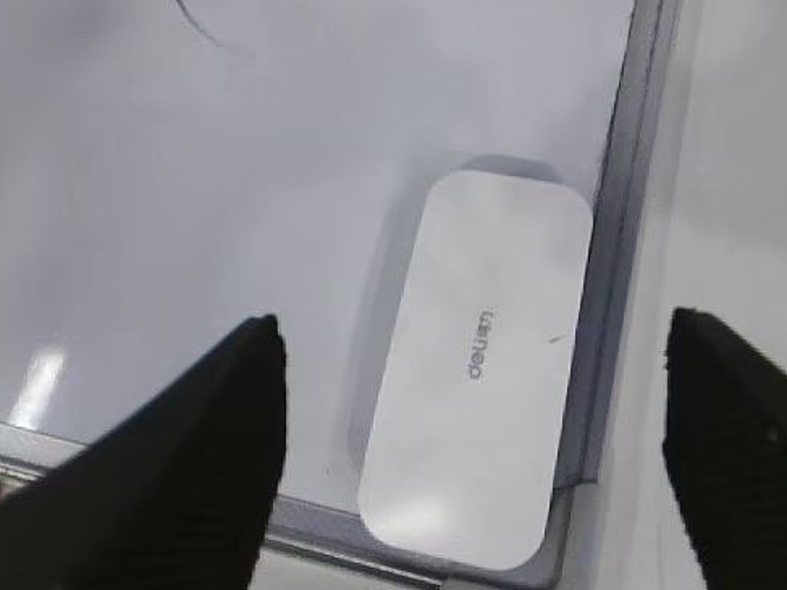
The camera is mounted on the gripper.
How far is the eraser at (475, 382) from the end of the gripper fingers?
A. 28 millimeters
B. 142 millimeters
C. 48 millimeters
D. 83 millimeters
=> B.
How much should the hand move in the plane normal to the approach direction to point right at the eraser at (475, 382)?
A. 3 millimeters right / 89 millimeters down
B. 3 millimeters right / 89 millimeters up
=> A.
